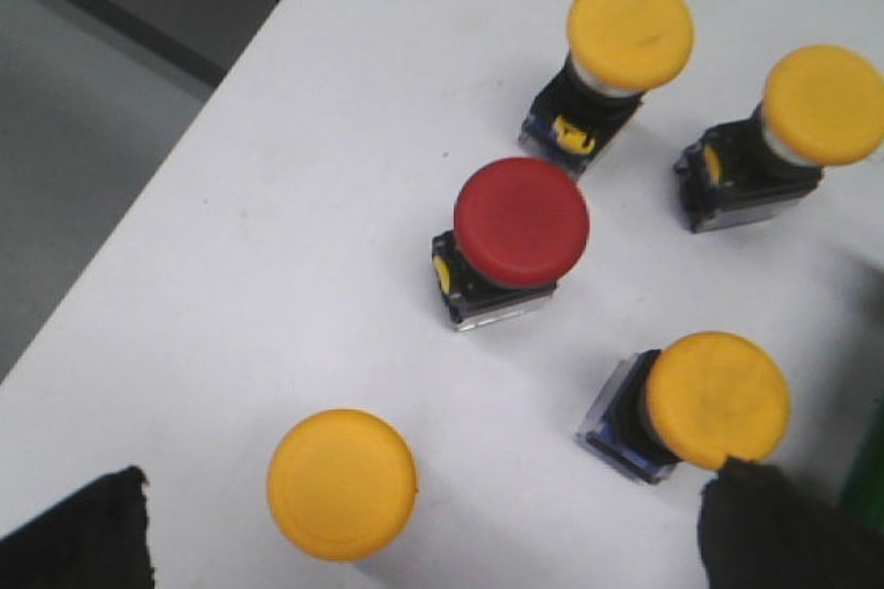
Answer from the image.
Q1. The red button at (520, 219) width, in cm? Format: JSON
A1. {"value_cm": 3.7}

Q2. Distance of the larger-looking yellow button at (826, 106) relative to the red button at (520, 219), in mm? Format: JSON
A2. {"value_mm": 98}

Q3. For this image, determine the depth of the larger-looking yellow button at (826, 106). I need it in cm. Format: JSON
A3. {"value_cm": 22.7}

